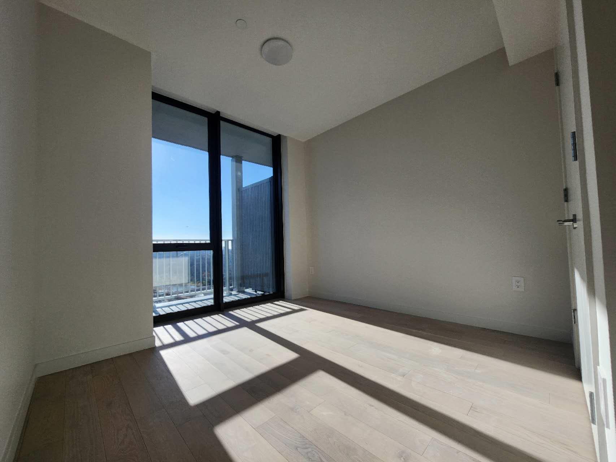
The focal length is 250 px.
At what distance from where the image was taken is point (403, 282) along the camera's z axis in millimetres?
2918

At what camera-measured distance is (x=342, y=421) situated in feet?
3.84

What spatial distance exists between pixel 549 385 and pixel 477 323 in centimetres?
100

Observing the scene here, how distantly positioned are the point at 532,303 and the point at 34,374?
12.0ft

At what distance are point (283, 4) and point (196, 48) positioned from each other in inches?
34.7

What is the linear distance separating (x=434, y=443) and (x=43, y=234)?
258 cm

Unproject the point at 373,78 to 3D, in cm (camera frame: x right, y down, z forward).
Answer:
(69, -161, 266)

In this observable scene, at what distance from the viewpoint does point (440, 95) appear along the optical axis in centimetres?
264

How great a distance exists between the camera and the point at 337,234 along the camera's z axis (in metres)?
3.64

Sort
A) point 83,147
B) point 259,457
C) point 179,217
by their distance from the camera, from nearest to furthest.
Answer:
point 259,457, point 83,147, point 179,217

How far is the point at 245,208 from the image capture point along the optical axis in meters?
3.67

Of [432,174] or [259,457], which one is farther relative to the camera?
[432,174]

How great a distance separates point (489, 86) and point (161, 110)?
342 cm

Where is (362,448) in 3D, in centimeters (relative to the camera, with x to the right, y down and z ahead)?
(22, 87, 101)

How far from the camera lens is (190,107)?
310 centimetres

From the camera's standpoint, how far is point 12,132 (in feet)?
4.05

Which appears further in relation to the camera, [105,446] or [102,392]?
[102,392]

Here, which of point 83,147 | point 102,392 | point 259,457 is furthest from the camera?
point 83,147

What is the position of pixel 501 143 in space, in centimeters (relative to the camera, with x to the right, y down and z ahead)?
(172, -78, 225)

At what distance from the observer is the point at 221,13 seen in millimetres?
1908

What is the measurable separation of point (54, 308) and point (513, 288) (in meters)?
3.57

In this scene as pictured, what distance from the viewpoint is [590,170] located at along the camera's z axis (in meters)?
0.71
